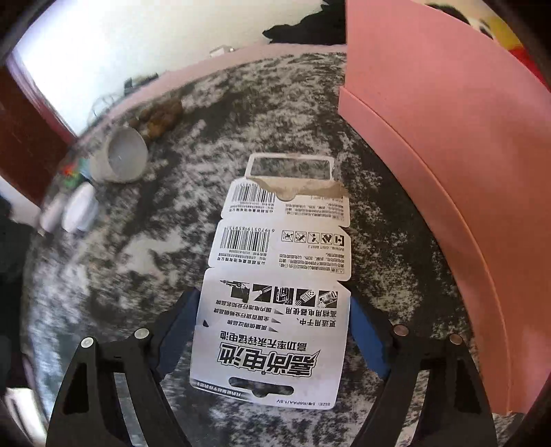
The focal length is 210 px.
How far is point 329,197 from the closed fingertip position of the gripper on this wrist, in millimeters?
70

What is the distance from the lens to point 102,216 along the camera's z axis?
17.8 cm

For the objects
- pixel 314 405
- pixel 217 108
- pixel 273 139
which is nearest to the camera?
pixel 314 405

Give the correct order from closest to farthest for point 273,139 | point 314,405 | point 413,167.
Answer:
point 314,405 < point 413,167 < point 273,139

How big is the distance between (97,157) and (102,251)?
104mm

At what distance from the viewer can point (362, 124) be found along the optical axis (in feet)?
0.479

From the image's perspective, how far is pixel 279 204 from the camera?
0.133m

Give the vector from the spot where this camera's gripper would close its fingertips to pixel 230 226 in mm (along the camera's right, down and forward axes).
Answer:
(-26, -41, 1)

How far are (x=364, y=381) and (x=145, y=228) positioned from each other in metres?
0.193

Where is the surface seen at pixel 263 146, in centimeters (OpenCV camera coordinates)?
(-0.6, -7.3, 16.8)

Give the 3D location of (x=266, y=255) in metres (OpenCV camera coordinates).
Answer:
(-0.003, 0.013, 0.119)

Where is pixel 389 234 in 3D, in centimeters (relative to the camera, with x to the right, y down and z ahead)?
(7.6, 0.1, 12.1)

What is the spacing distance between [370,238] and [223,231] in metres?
0.092

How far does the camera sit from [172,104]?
0.715 ft

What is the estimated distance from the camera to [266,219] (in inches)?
5.08

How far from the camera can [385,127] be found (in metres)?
0.120

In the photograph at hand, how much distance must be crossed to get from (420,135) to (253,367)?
164 mm

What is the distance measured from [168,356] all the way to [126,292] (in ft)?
0.322

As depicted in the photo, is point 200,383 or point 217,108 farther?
point 217,108

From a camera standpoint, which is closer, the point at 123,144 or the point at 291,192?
the point at 291,192

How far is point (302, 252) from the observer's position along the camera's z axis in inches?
4.59

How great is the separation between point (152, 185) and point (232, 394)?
18.6 centimetres

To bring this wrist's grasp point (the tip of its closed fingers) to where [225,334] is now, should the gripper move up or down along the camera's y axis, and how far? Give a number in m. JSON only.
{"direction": "down", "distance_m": 0.019}

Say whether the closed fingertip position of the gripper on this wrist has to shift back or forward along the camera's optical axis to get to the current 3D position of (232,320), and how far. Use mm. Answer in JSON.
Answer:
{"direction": "back", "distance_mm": 23}

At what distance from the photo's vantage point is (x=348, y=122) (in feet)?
0.538

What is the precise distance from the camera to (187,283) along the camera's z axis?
129 mm
